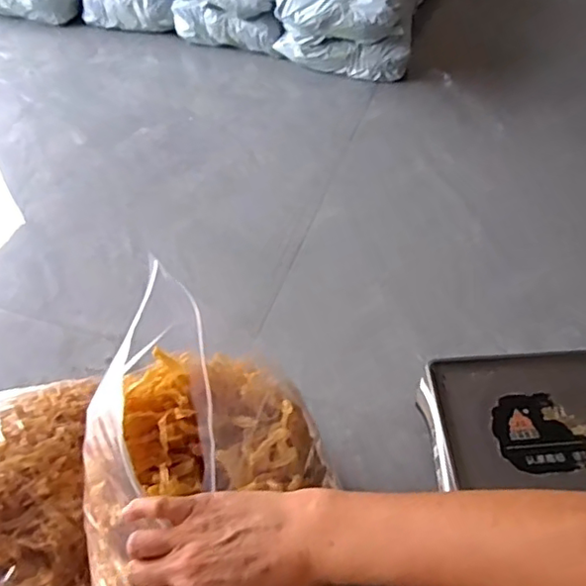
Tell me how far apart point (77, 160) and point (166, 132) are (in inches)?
8.49

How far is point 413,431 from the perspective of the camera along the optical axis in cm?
94.4

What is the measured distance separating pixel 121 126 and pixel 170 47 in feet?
1.270

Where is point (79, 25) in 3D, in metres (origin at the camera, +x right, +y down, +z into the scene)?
(-0.597, -0.752, 1.716)

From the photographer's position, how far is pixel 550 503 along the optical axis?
0.293m

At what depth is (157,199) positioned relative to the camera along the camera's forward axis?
1286 mm

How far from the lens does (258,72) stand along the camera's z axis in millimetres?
1623

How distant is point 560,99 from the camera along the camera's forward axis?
1485 mm

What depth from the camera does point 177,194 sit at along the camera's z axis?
4.232 feet

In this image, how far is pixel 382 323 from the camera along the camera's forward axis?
1.067 m

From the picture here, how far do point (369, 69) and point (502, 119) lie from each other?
1.184ft

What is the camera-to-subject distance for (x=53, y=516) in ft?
2.151

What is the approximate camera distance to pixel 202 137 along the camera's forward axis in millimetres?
1432

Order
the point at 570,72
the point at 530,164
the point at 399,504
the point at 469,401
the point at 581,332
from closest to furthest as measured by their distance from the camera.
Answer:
the point at 399,504, the point at 469,401, the point at 581,332, the point at 530,164, the point at 570,72

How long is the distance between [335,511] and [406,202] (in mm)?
990

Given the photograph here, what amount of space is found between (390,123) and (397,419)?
2.601ft

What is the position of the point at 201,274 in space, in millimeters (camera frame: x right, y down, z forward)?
(-173, -35, 1153)

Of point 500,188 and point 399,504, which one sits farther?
point 500,188

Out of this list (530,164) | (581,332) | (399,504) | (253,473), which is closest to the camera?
(399,504)

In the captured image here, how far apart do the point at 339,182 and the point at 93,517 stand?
901 mm

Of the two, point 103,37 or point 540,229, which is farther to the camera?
point 103,37

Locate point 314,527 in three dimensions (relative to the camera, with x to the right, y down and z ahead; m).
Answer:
(0.013, 0.141, 0.360)

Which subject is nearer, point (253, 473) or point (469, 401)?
point (253, 473)
